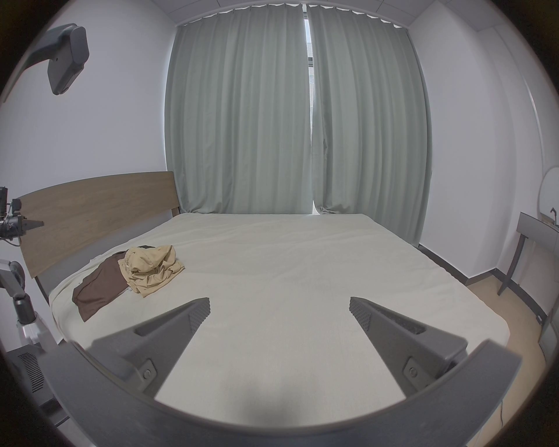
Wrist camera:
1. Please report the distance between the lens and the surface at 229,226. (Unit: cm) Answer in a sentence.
The estimated depth of the surface at 229,226 from the camera is 110.3 centimetres.
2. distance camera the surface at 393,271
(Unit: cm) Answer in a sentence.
The range from the camera to the surface at 393,271 is 53.1 centimetres.
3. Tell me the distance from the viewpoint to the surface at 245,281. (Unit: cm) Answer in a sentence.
The distance between the lens and the surface at 245,281 is 52.9 centimetres.
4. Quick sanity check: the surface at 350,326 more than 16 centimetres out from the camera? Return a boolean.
true
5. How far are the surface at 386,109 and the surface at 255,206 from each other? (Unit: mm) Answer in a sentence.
A straight line from the surface at 386,109 to the surface at 255,206 would be 1629 millimetres long.
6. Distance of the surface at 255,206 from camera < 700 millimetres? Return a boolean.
false
